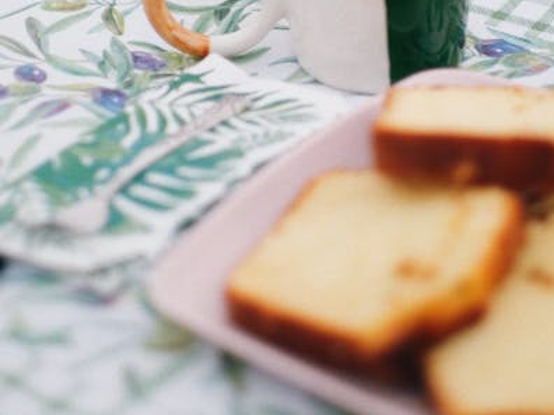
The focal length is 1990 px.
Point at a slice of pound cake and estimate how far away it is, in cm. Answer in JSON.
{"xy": [375, 267], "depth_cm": 69.2}
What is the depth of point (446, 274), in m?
0.68
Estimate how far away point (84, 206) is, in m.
0.74
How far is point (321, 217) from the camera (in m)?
0.72
